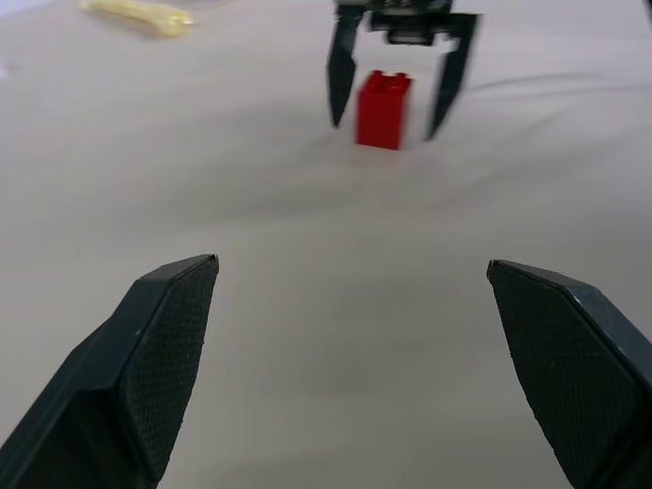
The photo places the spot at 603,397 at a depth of 63 millimetres.
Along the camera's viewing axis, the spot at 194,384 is 86 millimetres out.
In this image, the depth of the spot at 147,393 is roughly 65 millimetres.
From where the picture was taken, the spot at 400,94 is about 255 millimetres away.
